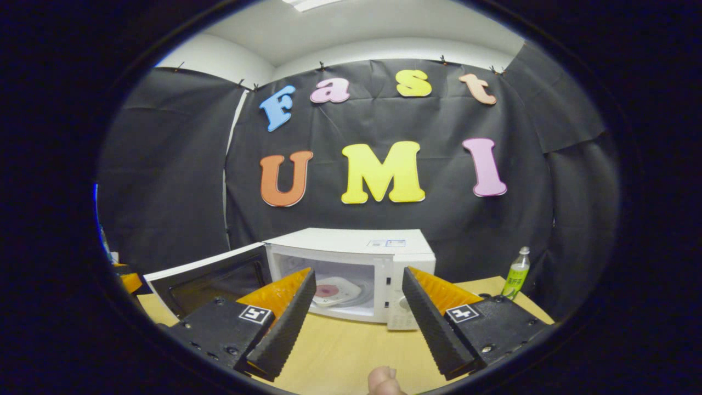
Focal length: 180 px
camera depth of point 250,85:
88.5cm
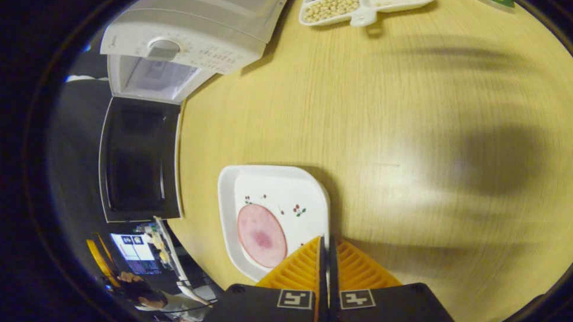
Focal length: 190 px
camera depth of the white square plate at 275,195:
18.6cm
